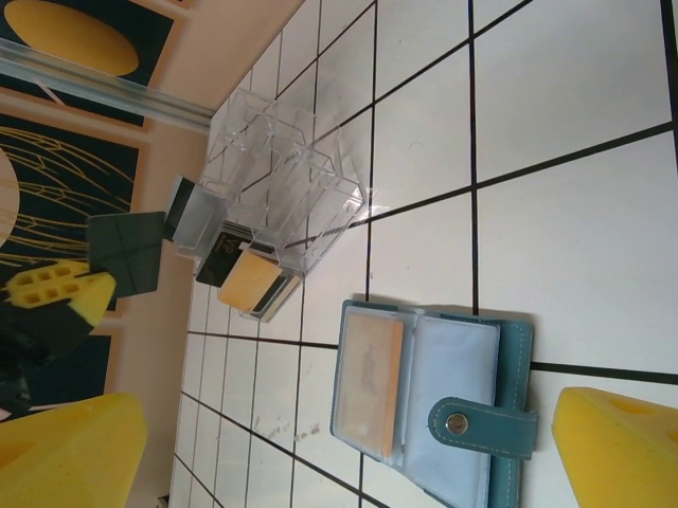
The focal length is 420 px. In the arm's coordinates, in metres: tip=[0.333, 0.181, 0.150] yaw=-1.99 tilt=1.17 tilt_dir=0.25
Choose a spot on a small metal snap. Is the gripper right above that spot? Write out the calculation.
Small metal snap: pixel (458, 422)
Spot straight below the gripper: (632, 405)
Gap right in the image: about -0.060 m
Gap up in the image: about -0.006 m
Image right, in the arm's axes = (cos(yaw), sin(yaw)) = (cos(-1.99), sin(-1.99)) = (-0.407, -0.913)
Image up, in the arm's axes = (-sin(yaw), cos(yaw)) = (0.913, -0.407)
Move = gap right * image right + gap up * image up = -0.060 * (-0.407, -0.913) + (-0.006) * (0.913, -0.407) = (0.019, 0.057) m
Target = tip + move = (0.333, 0.181) + (0.019, 0.057) = (0.352, 0.238) m
Length of the move = sqrt(0.019^2 + 0.057^2) = 0.060 m
Lined up (within 0.02 m)? 0.060 >= 0.02, so no
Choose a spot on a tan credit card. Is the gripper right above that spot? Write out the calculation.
Tan credit card: pixel (373, 338)
Spot straight below the gripper: (632, 405)
Gap right in the image: about -0.144 m
Gap up in the image: about 0.046 m
Image right, in the arm's axes = (cos(yaw), sin(yaw)) = (cos(-1.99), sin(-1.99)) = (-0.407, -0.913)
Image up, in the arm's axes = (-sin(yaw), cos(yaw)) = (0.913, -0.407)
Move = gap right * image right + gap up * image up = -0.144 * (-0.407, -0.913) + 0.046 * (0.913, -0.407) = (0.101, 0.113) m
Target = tip + move = (0.333, 0.181) + (0.101, 0.113) = (0.434, 0.294) m
Length of the move = sqrt(0.101^2 + 0.113^2) = 0.152 m
Lined up (within 0.02 m)? 0.152 >= 0.02, so no
